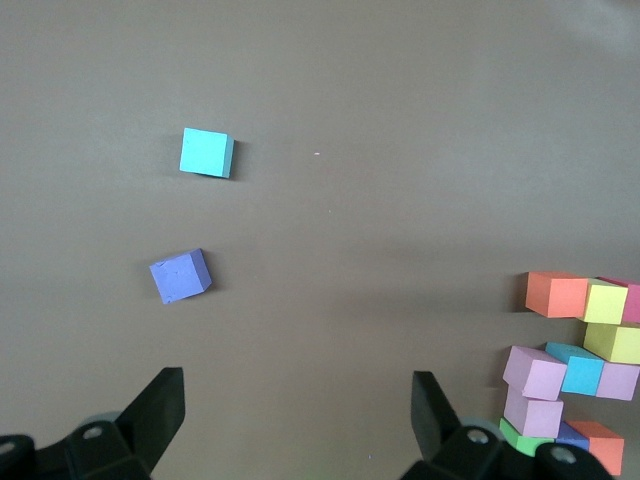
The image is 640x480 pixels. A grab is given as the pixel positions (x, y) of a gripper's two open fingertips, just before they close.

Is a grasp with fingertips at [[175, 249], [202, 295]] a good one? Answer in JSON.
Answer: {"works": true}

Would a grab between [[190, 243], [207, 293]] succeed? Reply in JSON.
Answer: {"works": true}

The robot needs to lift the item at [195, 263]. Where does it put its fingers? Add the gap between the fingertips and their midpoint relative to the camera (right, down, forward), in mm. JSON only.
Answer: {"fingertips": [[168, 252], [203, 294]], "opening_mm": 82, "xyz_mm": [-207, 44, 585]}

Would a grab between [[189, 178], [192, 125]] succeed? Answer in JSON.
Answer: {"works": true}

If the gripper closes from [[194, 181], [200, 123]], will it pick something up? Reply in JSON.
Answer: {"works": true}

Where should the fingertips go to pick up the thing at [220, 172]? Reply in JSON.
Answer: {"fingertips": [[203, 184], [215, 124]]}

